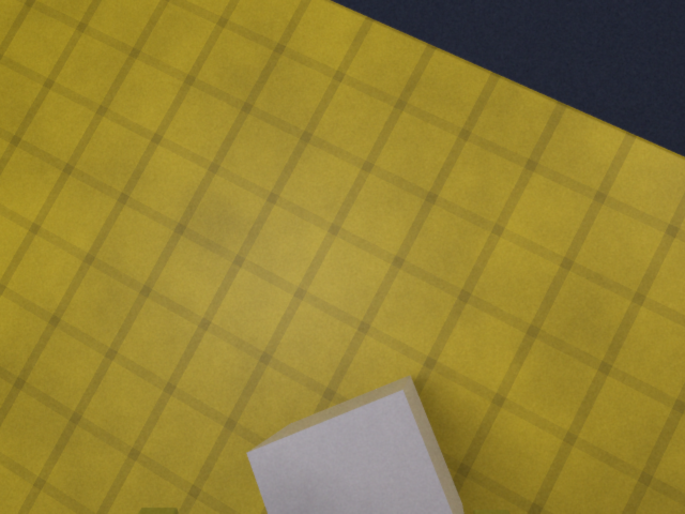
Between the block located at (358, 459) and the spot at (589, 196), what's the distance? 0.149 metres
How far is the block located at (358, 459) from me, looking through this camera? 0.185 metres
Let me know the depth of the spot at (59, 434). 0.264 metres
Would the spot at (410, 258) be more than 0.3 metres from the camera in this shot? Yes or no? no
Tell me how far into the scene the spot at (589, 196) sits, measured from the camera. 0.238 metres
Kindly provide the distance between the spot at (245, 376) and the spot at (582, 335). 0.149 metres
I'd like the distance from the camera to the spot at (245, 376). 0.253 metres
